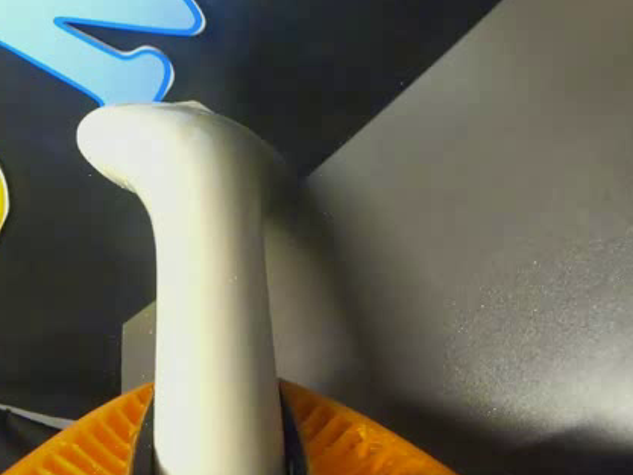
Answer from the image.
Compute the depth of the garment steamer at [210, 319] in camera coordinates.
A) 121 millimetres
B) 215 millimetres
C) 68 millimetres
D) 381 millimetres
A
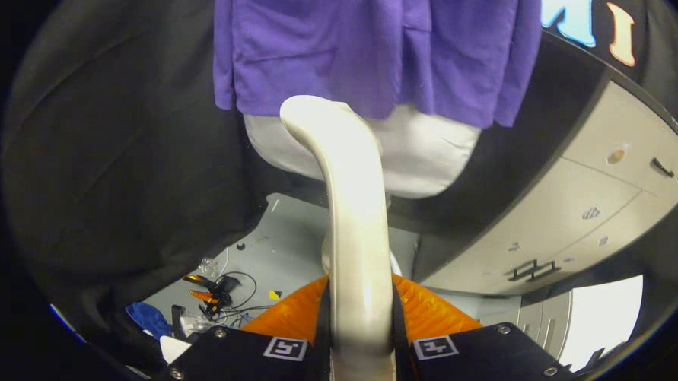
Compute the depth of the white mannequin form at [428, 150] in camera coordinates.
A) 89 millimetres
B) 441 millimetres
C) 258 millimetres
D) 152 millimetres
C
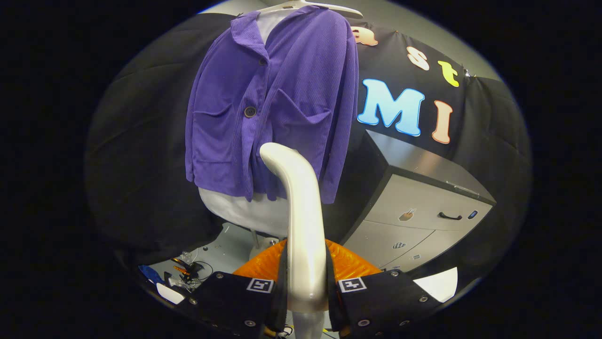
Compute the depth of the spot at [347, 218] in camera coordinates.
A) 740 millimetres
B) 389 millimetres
B
